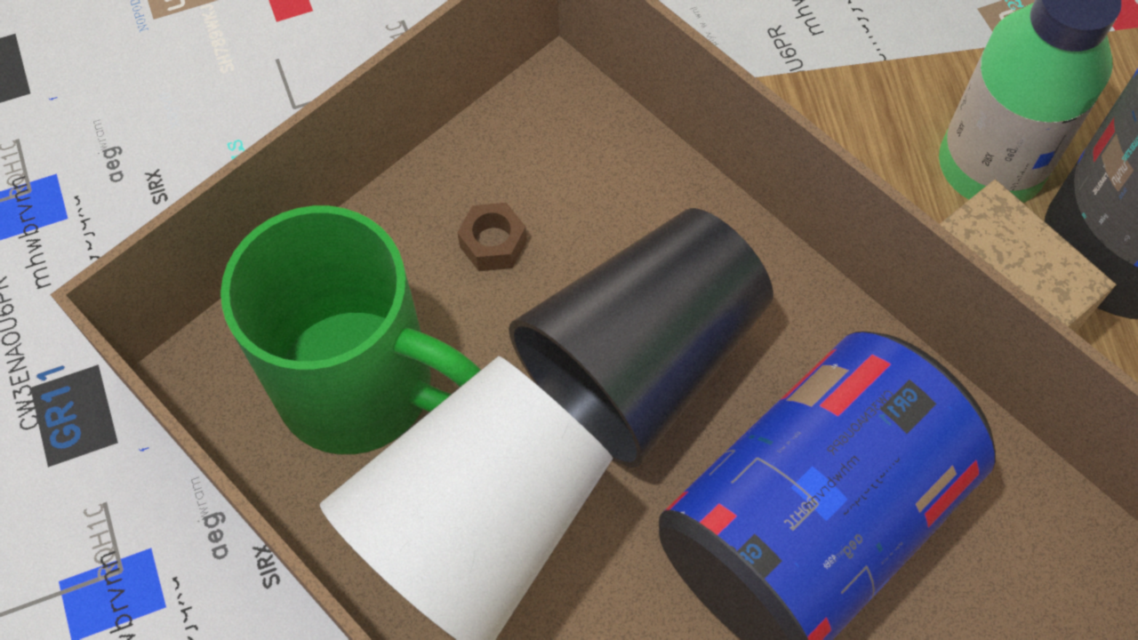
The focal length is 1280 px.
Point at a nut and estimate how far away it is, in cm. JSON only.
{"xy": [487, 220], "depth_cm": 56.3}
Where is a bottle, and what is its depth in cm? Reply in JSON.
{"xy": [1029, 96], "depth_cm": 50.6}
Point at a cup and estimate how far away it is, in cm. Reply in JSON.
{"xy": [471, 500], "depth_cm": 41.6}
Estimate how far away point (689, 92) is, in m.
0.556
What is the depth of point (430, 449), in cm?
42.6
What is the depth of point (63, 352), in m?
0.548
